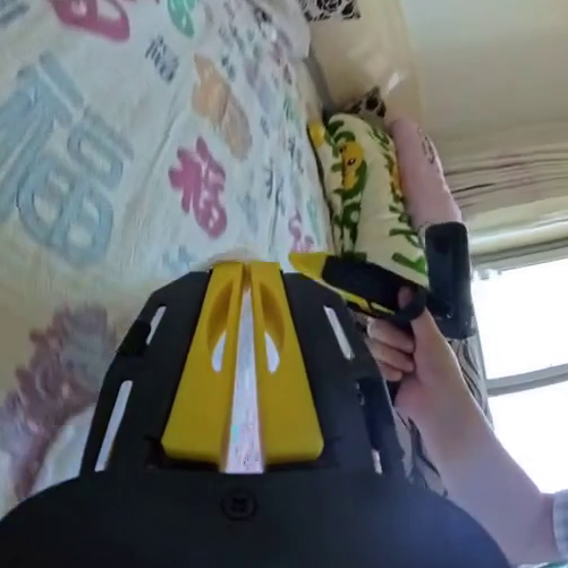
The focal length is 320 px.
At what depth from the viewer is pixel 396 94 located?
204.0 centimetres

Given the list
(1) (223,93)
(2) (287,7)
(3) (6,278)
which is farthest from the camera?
(2) (287,7)

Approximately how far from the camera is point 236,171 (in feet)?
2.04

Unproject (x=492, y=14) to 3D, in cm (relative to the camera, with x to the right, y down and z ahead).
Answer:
(150.8, -177.7, 142.4)

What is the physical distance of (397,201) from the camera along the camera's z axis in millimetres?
1518

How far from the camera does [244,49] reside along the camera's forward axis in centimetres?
79.6

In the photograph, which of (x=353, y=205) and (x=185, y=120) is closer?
(x=185, y=120)

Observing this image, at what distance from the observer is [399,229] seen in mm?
1459

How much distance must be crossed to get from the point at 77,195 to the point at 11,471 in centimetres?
27.0

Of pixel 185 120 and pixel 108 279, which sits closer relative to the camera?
pixel 108 279

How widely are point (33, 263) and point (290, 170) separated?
34.10 inches

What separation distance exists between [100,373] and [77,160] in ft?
0.73

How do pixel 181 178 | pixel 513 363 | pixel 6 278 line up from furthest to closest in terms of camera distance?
pixel 513 363
pixel 181 178
pixel 6 278

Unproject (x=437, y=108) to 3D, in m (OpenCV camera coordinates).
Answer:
(1.282, -1.386, 2.199)

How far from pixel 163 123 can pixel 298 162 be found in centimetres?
75.8

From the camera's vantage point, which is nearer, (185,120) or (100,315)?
(100,315)

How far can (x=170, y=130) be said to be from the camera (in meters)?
0.43

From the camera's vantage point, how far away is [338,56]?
1.77 meters

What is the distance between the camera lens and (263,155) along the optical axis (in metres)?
0.78

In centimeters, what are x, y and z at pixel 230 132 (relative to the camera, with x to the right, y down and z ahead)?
(-11.0, -32.4, 62.6)

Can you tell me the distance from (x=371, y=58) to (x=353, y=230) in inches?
51.72

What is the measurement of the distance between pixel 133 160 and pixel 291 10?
1.41m

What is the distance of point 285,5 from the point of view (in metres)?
1.11
